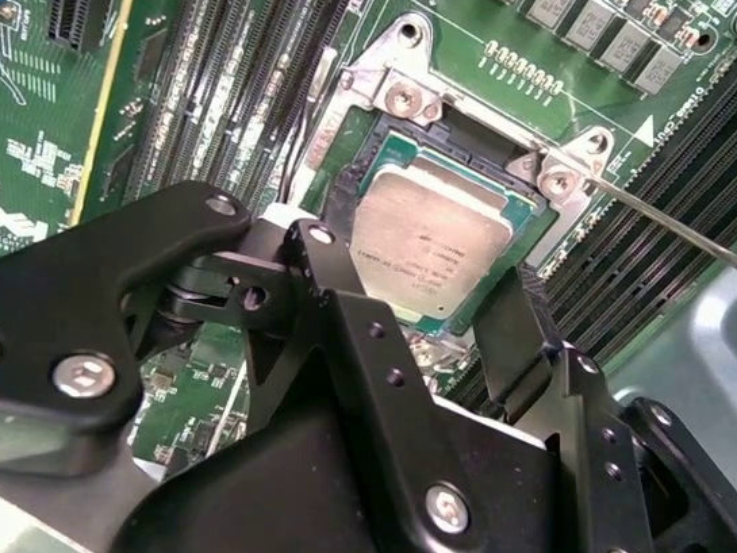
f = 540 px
Input: is the point at column 57, row 2 more distant from the lens than the cpu at column 428, row 249
Output: No
Input: How far is the cpu at column 428, row 249 to the point at column 290, row 510? No need to be exact.
Output: Just about 96 millimeters.
Input: Tell me which of the point at column 304, row 290 and the point at column 203, row 502 is more distant from the lens.
Output: The point at column 304, row 290 lies farther out.
Input: From the point at column 304, row 290, how far is the point at column 57, row 2? No need to be exact.
Output: Looks like 81 millimeters.
